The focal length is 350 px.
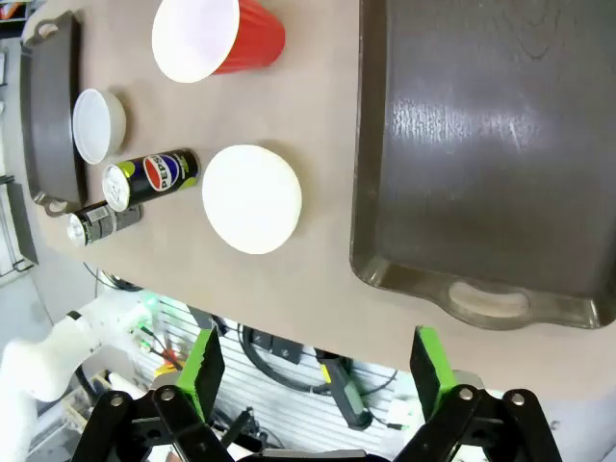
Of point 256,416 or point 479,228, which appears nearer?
point 479,228

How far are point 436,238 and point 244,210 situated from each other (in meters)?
0.19

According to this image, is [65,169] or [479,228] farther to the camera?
[65,169]

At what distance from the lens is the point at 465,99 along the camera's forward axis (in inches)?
10.39

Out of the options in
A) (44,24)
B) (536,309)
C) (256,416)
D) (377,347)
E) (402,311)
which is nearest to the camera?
(536,309)

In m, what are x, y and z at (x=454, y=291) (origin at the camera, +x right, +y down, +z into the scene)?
(0.143, 0.052, 0.319)

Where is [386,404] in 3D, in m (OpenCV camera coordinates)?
(0.149, 0.320, 0.608)

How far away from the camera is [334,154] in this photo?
1.108 ft

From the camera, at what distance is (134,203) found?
342 mm

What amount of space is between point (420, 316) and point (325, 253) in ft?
0.41

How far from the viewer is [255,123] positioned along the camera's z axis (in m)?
0.36

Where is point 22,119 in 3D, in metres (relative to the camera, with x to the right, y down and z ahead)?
(-0.653, -0.271, 0.569)

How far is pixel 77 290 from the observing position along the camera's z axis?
8.402 ft

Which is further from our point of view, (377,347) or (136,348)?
(136,348)

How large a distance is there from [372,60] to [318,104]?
0.243 feet

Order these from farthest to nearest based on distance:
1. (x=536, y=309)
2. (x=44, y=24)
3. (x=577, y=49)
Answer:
(x=44, y=24) > (x=536, y=309) > (x=577, y=49)

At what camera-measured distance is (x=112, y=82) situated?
0.44 meters

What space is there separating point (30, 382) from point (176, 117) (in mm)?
622

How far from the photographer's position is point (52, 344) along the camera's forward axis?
0.60 meters

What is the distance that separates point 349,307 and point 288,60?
0.909 feet

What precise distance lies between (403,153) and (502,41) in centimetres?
14.0

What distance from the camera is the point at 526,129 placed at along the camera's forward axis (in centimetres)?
24.9

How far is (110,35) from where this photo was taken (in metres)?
0.41
